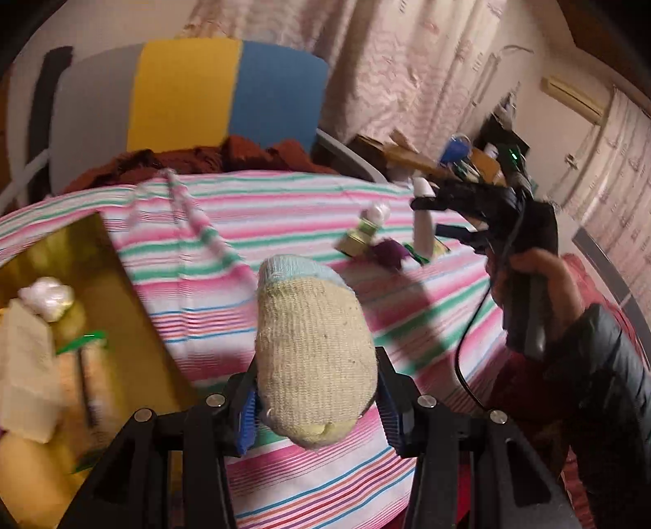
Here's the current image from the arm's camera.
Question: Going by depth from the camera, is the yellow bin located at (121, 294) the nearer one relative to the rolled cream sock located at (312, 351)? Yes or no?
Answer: no

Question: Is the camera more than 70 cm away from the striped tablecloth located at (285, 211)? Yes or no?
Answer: no

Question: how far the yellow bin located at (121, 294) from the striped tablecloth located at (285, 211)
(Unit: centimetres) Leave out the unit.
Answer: 27.1

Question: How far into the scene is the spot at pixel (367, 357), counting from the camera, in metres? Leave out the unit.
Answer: 0.094

